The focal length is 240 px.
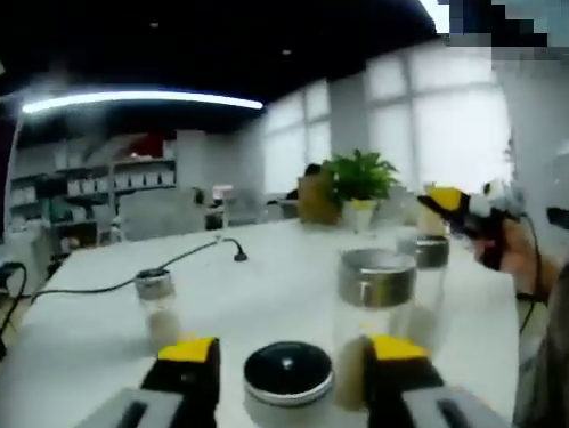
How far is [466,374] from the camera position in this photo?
136mm

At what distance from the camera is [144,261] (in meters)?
0.59

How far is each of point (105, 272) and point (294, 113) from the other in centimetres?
393.0

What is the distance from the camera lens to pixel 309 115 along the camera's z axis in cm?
359.8

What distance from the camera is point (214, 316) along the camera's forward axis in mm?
306

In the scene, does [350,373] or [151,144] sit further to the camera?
[151,144]

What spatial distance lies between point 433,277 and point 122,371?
0.33m

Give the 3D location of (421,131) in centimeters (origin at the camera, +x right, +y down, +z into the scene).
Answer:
(150.1, -94.4, 221.4)

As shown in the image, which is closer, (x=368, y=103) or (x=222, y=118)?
(x=368, y=103)

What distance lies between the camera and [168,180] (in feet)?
15.23

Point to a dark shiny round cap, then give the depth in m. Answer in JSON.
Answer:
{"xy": [287, 373], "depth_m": 0.087}

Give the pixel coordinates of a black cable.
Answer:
(115, 290)

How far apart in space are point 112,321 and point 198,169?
523.0 centimetres

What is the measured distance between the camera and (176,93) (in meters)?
3.02

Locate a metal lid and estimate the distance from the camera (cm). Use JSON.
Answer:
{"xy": [378, 282], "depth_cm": 12.7}

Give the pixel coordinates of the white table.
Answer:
[81, 339]

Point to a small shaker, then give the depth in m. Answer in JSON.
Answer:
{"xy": [156, 305], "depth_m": 0.212}

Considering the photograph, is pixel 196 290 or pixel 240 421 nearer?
pixel 240 421

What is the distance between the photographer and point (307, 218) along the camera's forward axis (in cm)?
125.7

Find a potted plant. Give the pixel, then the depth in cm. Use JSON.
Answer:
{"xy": [359, 182], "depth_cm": 103.5}

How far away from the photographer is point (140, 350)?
8.15 inches

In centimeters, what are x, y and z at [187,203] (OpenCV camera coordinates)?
(-65.4, -7.7, 151.4)

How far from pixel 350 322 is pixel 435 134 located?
105.48 inches
